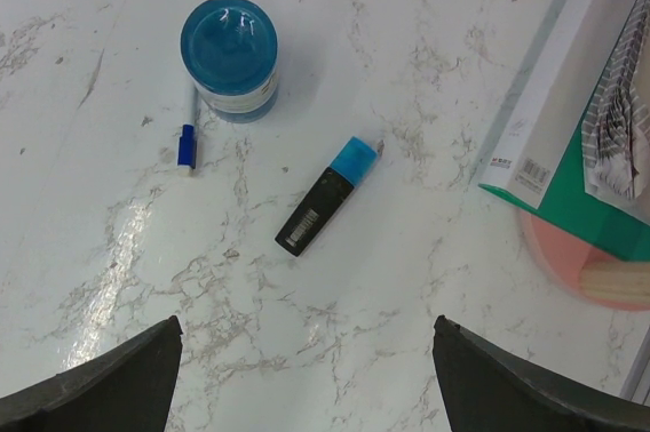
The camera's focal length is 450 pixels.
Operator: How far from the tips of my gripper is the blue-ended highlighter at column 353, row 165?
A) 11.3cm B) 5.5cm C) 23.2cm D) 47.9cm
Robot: C
